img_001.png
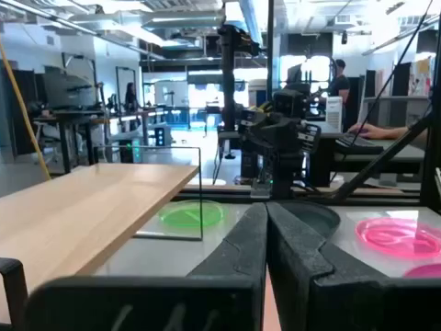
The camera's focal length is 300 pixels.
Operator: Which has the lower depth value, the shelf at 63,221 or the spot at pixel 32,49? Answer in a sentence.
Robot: In the comparison between the shelf at 63,221 and the spot at pixel 32,49, the closer to the camera is the shelf at 63,221.
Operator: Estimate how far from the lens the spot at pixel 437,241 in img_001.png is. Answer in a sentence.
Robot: Looking through the camera, the spot at pixel 437,241 in img_001.png is about 0.51m away.
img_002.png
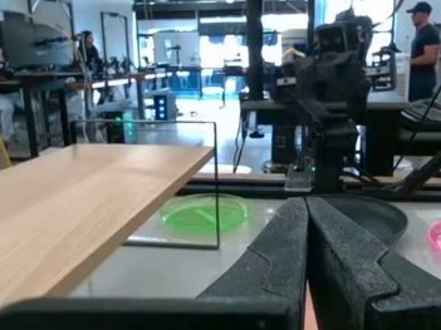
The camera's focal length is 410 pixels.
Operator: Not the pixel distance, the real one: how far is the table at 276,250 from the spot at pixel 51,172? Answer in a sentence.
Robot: A straight line from the table at 276,250 to the spot at pixel 51,172 would be 0.42m long.
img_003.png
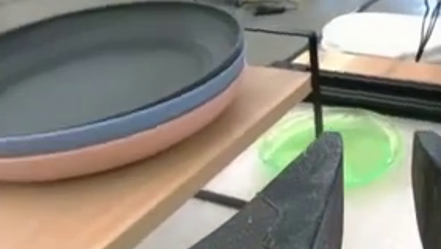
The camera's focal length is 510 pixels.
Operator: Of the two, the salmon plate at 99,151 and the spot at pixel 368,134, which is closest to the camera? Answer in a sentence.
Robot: Between the salmon plate at 99,151 and the spot at pixel 368,134, the one that comes first in depth is the salmon plate at 99,151.
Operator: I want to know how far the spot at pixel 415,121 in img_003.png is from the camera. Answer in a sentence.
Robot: The camera is separated from the spot at pixel 415,121 in img_003.png by 0.57m.
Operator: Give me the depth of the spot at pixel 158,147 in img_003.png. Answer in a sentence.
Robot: From where the picture was taken, the spot at pixel 158,147 in img_003.png is about 0.29m away.
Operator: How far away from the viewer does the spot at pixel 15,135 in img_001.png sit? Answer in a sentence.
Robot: In camera coordinates, the spot at pixel 15,135 in img_001.png has a depth of 4.59m.
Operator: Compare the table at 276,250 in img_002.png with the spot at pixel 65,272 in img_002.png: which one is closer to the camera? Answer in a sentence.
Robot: When the table at 276,250 in img_002.png and the spot at pixel 65,272 in img_002.png are compared by distance to the camera, the closer is the table at 276,250 in img_002.png.
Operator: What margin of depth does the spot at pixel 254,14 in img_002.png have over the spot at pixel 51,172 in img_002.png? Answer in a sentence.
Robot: The range offset of the spot at pixel 254,14 in img_002.png beyond the spot at pixel 51,172 in img_002.png is 0.65m.
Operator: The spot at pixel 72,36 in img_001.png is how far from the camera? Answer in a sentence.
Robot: The image puts the spot at pixel 72,36 in img_001.png at a depth of 4.97m.
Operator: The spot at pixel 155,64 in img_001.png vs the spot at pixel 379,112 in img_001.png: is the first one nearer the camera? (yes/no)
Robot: No
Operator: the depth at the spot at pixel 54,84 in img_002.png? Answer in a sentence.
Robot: The depth of the spot at pixel 54,84 in img_002.png is 3.90m.
